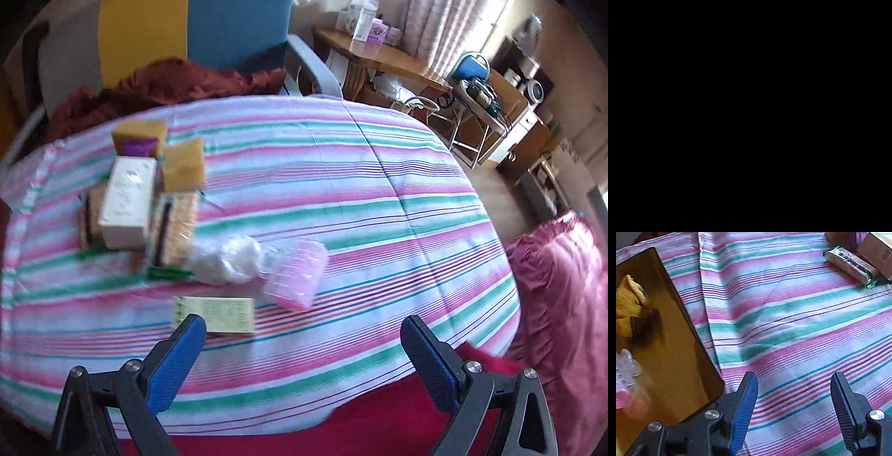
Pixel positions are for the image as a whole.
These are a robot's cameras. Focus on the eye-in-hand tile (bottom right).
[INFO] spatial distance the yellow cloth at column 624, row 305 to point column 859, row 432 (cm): 26.6
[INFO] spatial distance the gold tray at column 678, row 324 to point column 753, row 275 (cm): 13.6
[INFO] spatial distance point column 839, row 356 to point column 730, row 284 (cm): 19.3
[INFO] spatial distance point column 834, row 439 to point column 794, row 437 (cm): 3.9
